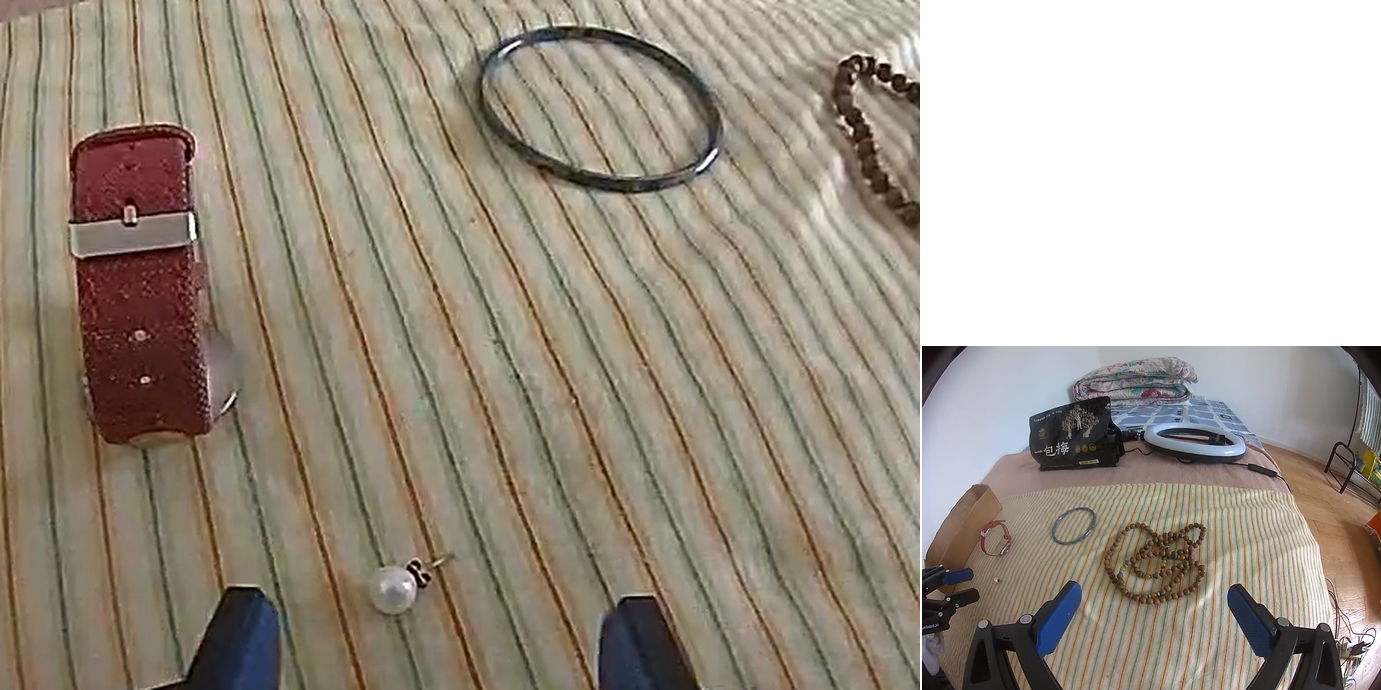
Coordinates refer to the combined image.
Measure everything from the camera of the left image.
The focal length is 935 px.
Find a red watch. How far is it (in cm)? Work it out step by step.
Location: (138, 279)
Endpoints: (78, 294), (207, 275)
Size in the image = √((207 - 78)² + (294 - 275)²) = 130 px
Actual size ≈ 2.0 cm
Depth = focal length · actual size / size in the image = 935 · 2.0 / 130 = 14.4 cm
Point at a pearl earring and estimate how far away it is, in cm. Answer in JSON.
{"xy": [395, 589], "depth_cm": 15.5}
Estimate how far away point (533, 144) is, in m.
0.236
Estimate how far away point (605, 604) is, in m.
0.164
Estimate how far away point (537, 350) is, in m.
0.194
